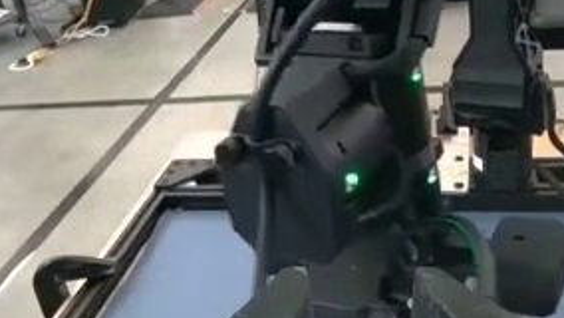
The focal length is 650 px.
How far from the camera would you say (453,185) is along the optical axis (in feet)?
2.108

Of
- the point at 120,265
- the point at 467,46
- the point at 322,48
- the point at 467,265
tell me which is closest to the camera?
the point at 322,48

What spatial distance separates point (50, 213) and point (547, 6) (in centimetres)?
202.2

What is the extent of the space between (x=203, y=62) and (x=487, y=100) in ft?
10.365

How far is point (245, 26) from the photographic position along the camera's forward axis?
158.59 inches

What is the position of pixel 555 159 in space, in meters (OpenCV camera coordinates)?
(0.287, 0.001, 0.664)

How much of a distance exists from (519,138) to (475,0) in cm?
15.3

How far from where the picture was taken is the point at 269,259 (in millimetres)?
284

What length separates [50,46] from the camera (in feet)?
13.921

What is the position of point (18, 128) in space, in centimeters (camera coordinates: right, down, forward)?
(-128.5, -14.8, 319.3)

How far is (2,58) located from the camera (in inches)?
164.84

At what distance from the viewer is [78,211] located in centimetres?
243.8

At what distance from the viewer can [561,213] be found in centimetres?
61.2

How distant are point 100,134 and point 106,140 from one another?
0.093 meters

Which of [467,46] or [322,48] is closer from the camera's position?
[322,48]

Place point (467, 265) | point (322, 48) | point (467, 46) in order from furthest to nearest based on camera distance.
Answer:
point (467, 46) > point (467, 265) > point (322, 48)

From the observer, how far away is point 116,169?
2686 mm

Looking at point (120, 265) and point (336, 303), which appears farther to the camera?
point (120, 265)

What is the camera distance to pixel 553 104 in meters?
0.594

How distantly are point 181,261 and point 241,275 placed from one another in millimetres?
69

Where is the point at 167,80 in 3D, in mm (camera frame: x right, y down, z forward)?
(-604, -415, 3470)

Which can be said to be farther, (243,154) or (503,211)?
(503,211)

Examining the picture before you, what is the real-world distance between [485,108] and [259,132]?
1.219 feet
